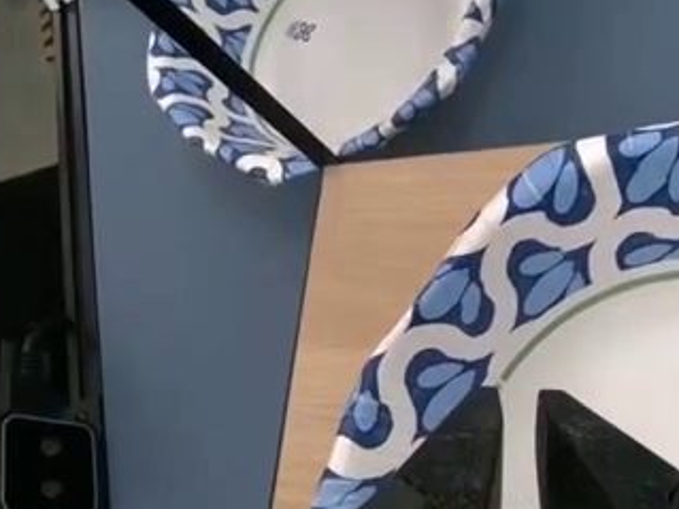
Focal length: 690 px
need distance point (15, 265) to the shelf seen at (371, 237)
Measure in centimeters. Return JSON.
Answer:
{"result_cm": 25.6}
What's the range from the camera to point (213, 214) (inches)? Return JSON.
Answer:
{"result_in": 14.0}
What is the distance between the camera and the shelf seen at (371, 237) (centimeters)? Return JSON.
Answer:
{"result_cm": 25.0}
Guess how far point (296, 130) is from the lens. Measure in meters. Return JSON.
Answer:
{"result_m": 0.249}
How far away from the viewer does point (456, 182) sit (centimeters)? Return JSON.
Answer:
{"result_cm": 24.1}
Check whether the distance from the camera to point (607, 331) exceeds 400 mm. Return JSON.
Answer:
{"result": false}
